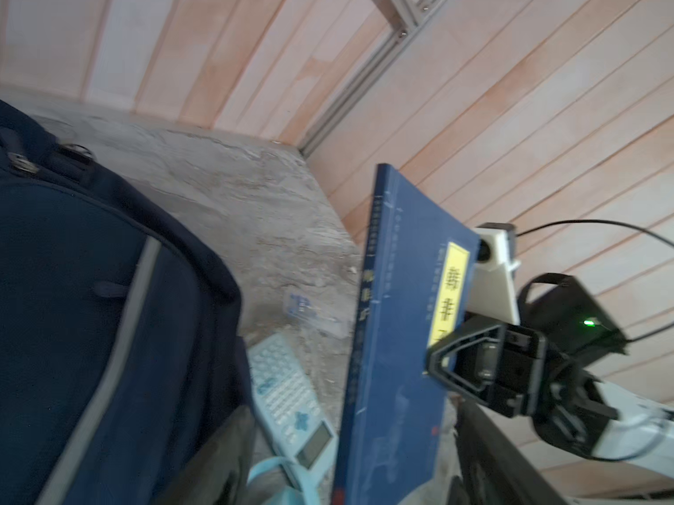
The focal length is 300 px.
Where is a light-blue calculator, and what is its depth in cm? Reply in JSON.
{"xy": [302, 435], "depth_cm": 35.1}
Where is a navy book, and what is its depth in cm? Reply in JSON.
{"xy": [420, 253], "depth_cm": 18.7}
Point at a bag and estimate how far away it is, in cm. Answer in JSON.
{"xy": [93, 362], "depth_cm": 21.0}
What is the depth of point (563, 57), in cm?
56.8
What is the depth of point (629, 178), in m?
0.559
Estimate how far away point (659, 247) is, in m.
0.559
